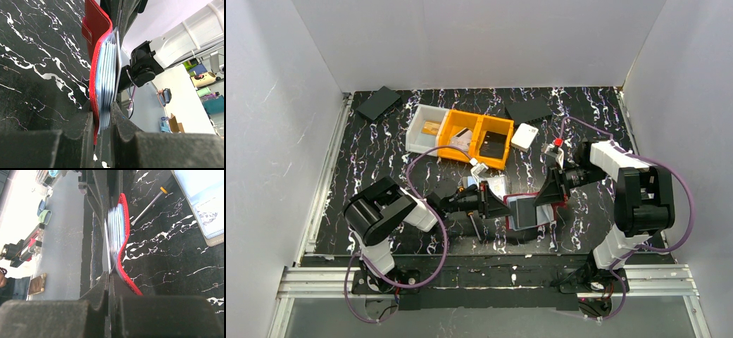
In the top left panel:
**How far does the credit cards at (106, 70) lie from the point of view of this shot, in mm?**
122 mm.

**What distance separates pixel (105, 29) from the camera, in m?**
0.163 m.

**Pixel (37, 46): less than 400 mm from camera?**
Yes.

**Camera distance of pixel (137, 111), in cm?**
53.8 cm.

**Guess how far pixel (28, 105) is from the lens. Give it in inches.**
8.0 in.

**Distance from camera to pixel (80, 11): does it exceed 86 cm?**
No.

